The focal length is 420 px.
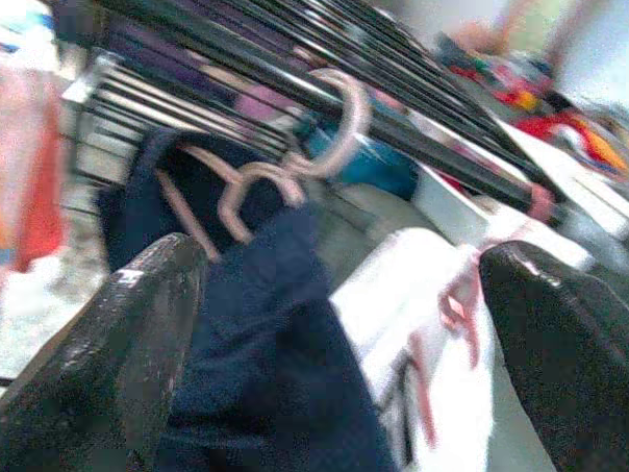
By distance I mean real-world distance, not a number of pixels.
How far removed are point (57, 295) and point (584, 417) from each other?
42.13 inches

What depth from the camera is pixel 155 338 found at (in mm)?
72

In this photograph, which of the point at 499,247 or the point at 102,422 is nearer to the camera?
the point at 102,422

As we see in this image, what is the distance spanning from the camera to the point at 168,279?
78mm

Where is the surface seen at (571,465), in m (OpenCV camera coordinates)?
(0.043, 0.038, 0.071)

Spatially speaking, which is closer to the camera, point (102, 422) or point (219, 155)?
point (102, 422)

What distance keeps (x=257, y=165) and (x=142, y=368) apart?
20.7 cm

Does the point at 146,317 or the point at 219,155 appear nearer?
the point at 146,317

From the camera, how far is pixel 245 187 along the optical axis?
27.2cm

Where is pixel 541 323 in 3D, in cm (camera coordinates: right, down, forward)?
(4.2, 1.6, 7.8)

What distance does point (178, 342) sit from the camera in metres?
0.085

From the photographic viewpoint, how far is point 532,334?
3.20 inches

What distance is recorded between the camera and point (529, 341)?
3.25 inches

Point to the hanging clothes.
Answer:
[258, 327]

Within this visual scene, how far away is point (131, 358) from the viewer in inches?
2.51

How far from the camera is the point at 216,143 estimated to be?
283mm
